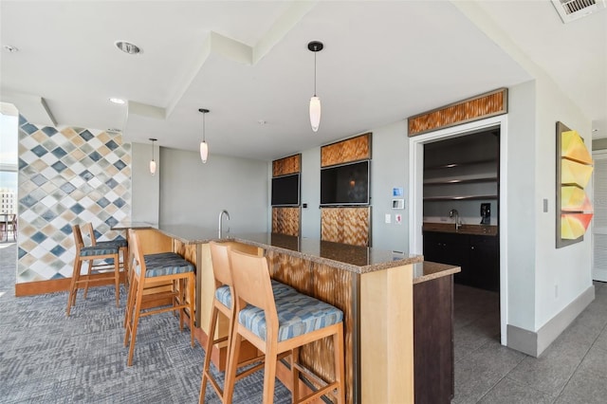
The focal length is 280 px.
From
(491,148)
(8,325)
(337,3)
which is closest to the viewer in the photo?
(337,3)

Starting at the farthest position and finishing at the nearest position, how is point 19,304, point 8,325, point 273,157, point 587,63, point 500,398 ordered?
point 273,157
point 19,304
point 8,325
point 587,63
point 500,398

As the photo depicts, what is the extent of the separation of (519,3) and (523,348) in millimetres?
2668

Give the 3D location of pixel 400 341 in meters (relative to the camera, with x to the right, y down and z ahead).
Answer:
(0.47, 0.68, 1.35)

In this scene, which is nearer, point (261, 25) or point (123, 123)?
point (261, 25)

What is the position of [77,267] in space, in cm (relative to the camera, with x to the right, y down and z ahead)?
(-276, 80, 340)

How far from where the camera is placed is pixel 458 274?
15.2 feet

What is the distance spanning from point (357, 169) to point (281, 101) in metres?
1.70

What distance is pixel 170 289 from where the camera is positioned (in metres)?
3.49

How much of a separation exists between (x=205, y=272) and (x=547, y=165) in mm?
3278

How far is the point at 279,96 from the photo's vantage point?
2742mm

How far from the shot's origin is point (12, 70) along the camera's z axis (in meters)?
2.56

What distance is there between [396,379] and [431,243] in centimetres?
396

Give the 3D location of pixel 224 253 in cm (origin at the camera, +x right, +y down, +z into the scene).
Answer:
(-46, 30, 162)

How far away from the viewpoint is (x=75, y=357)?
231 centimetres

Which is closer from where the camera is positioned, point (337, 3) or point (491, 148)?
point (337, 3)

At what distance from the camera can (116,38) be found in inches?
81.2

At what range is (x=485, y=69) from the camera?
2221mm

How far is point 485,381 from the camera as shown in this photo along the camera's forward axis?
2018 mm

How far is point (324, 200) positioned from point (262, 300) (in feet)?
11.7

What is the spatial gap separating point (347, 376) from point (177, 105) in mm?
2962

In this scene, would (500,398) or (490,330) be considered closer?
(500,398)

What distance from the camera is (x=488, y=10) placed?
1762mm
